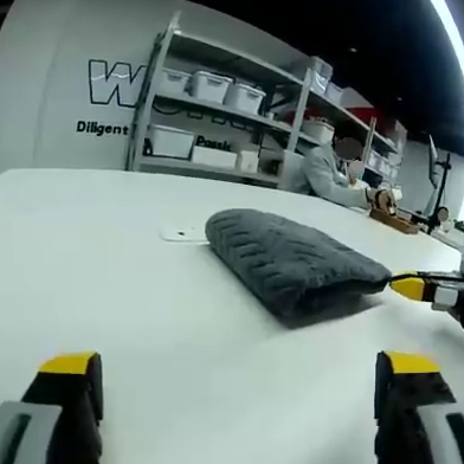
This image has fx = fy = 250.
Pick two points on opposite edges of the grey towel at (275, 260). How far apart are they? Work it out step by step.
Actual size ≈ 22.3 cm
Edges: (207, 223), (354, 304)
Apparent size = sqrt((354 - 207)^2 + (304 - 223)^2) = 168 px
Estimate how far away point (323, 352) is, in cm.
19.8
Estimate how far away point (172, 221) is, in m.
0.424
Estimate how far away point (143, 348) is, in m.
0.161
